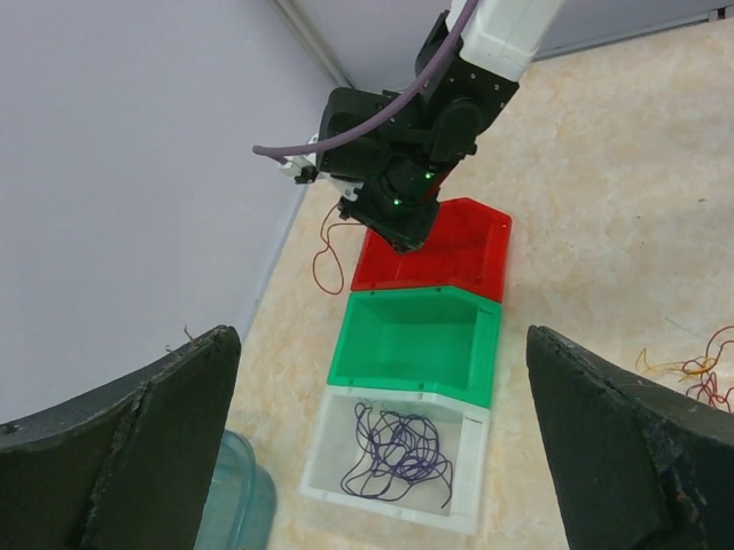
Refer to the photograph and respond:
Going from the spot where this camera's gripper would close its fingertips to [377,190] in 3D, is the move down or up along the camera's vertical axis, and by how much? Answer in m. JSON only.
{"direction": "up", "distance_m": 0.101}

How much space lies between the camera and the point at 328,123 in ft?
1.312

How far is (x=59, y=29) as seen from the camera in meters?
0.618

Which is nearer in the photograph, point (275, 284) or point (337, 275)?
point (337, 275)

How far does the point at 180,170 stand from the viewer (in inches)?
29.66

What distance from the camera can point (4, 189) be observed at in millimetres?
576

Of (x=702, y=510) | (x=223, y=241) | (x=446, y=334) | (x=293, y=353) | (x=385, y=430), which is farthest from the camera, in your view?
(x=223, y=241)

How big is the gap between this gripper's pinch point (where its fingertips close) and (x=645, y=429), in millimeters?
81

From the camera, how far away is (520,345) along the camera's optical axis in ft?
1.828

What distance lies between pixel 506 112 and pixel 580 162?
0.544 feet

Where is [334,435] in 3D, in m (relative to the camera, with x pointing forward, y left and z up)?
(0.559, 0.037, -0.182)

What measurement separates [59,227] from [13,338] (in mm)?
142

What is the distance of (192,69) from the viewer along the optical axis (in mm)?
765

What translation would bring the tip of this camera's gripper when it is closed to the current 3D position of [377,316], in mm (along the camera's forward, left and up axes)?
(498, -10, -35)

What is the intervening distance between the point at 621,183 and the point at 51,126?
27.49 inches

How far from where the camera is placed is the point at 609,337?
0.510m

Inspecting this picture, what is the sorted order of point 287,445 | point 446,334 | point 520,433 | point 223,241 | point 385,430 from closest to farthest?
1. point 520,433
2. point 385,430
3. point 446,334
4. point 287,445
5. point 223,241

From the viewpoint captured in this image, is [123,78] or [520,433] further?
[123,78]

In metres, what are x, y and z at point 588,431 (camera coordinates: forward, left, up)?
(0.101, -0.046, -0.033)

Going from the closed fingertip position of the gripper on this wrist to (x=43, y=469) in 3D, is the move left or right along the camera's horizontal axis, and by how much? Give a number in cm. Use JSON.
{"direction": "left", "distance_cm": 4.7}

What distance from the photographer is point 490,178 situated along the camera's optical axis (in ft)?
2.300

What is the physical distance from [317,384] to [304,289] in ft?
0.560

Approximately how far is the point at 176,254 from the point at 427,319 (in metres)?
0.392

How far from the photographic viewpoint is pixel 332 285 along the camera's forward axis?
76.6 centimetres

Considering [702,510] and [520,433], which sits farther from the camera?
[520,433]

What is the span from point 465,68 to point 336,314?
17.60 inches

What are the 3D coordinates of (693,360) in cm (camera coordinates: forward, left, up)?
(45.7, -30.9, -8.1)
